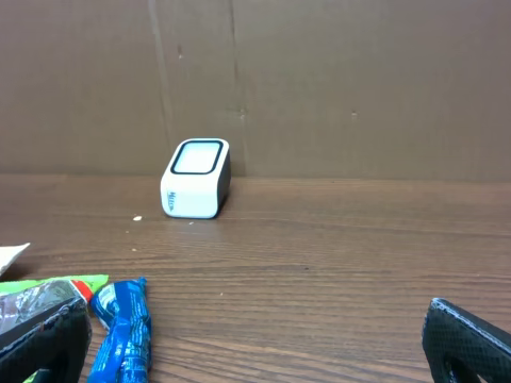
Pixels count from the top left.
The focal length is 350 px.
<question>If they were matching objects, which would take up fewer pixels in this wrist-camera shot, the white rounded-square plastic scanner or the blue foil packet seen at (121, 365)?</question>
<answer>the white rounded-square plastic scanner</answer>
<question>The blue foil packet seen at (121, 365) lands on which side, right or left, if the image is flipped side-to-side?</question>
<answer>right</answer>
<question>With +z pointing forward from the camera, does the blue foil packet seen at (121, 365) have the lesser z coordinate compared with the white rounded-square plastic scanner?</question>
<answer>yes</answer>
<question>If the photo is rotated 90 degrees clockwise, which ends up farther right: the white rounded-square plastic scanner or the blue foil packet seen at (121, 365)?</question>
<answer>the white rounded-square plastic scanner</answer>
